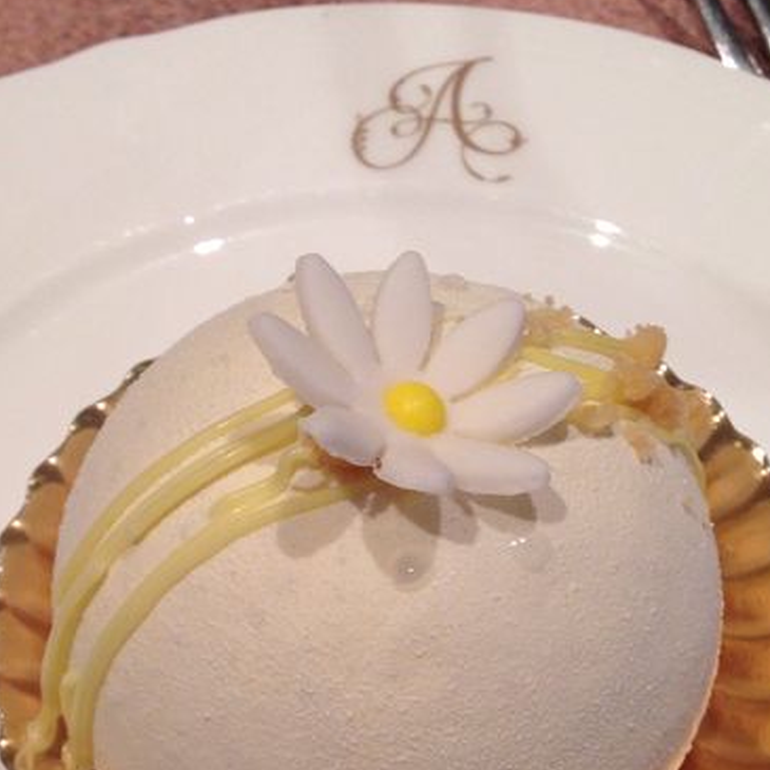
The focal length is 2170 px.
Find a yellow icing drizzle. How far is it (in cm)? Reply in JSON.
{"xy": [140, 522], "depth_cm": 21.7}
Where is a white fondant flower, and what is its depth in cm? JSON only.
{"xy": [416, 385], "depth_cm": 20.7}
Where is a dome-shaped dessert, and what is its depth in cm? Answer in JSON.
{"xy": [382, 598], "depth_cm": 20.7}
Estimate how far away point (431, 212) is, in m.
0.277
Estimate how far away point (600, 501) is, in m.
0.216
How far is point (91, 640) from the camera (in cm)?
22.0
